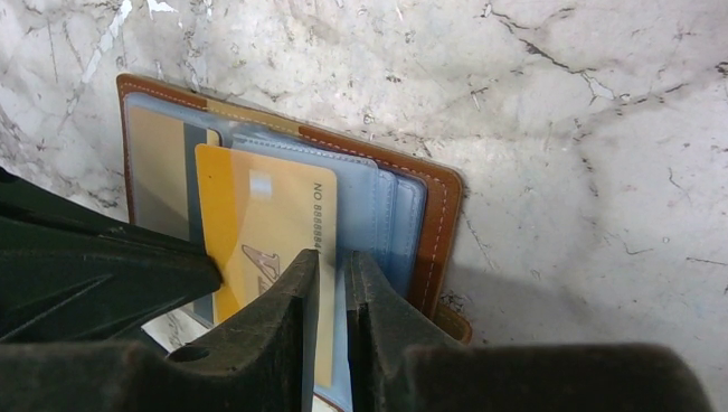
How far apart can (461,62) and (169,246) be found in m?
0.121

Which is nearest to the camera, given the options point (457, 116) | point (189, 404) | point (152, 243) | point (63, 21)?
point (189, 404)

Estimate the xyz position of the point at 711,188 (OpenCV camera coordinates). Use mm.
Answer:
(72, -4, 100)

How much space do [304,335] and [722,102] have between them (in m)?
0.097

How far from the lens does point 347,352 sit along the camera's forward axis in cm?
15.4

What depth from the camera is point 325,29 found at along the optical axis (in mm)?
145

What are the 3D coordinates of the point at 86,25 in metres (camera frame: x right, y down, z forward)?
(-0.130, -0.085, 0.222)

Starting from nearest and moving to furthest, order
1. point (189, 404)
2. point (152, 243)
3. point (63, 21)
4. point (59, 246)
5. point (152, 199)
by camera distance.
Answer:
point (189, 404), point (59, 246), point (152, 243), point (152, 199), point (63, 21)

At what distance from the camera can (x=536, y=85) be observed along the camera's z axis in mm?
115

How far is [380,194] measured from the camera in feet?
0.459

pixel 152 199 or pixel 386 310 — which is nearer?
pixel 386 310

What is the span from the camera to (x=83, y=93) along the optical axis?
0.240 metres

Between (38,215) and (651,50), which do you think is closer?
(651,50)

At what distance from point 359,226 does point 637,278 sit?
74mm

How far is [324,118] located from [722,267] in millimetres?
110

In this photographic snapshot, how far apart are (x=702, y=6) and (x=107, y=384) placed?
4.52 inches

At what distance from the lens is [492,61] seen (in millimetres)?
119

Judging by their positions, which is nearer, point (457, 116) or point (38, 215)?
point (457, 116)

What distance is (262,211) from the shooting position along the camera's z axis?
0.536ft

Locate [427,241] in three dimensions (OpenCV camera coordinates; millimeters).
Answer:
(18, 10, 139)

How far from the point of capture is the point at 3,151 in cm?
32.6

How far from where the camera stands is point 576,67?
10.9 cm

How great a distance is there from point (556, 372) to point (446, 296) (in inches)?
4.51
